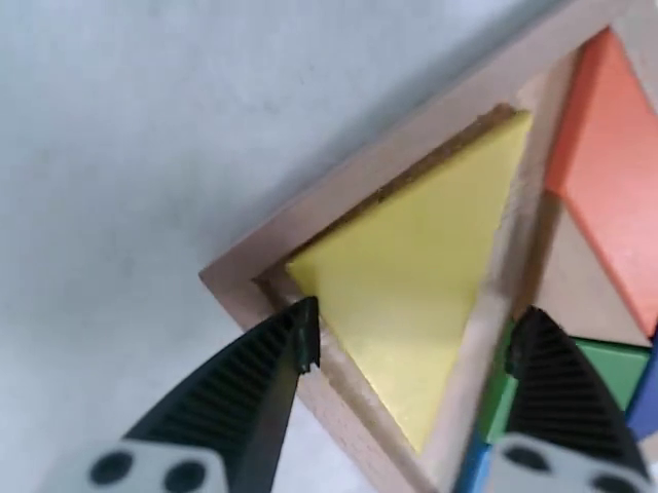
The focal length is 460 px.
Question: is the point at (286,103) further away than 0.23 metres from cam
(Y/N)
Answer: N

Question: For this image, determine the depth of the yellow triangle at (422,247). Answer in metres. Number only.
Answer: 0.128

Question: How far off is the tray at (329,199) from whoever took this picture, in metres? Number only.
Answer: 0.119

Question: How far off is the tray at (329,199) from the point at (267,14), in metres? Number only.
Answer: 0.046

